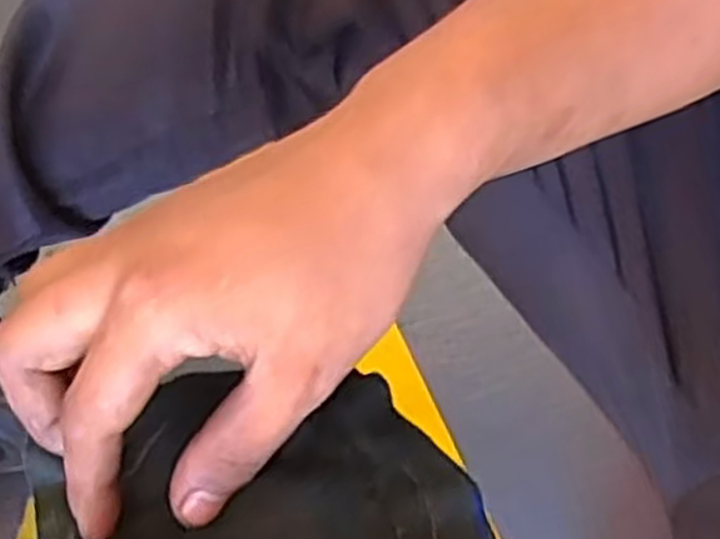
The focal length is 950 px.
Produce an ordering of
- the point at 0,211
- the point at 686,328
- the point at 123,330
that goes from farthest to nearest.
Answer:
the point at 0,211
the point at 686,328
the point at 123,330

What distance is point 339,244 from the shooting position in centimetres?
27.2

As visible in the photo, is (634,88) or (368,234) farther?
(634,88)

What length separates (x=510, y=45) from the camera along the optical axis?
29.9 cm

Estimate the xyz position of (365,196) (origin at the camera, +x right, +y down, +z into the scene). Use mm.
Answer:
(1, -21, 277)

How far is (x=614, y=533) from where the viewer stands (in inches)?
26.59

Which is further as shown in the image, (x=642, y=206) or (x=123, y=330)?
(x=642, y=206)

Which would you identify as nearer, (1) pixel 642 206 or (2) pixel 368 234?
(2) pixel 368 234

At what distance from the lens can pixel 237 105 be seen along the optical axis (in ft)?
1.79

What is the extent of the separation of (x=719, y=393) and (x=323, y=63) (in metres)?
0.25

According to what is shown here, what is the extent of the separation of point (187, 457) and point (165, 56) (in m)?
0.32

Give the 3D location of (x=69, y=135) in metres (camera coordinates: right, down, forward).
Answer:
(-0.176, -0.081, 0.566)

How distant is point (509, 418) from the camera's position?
711 mm

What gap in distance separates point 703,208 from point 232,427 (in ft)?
0.83

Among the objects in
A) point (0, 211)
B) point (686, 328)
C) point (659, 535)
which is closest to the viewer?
point (686, 328)

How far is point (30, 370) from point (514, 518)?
46.4cm

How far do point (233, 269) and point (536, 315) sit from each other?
0.28 metres

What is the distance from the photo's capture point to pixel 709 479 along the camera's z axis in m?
0.41

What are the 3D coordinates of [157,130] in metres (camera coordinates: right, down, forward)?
(-0.119, -0.082, 0.553)

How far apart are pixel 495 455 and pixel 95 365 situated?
47.3 cm

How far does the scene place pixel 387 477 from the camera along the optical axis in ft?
1.05

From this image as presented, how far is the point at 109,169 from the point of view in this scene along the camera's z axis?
572 millimetres

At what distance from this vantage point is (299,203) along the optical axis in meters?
0.27
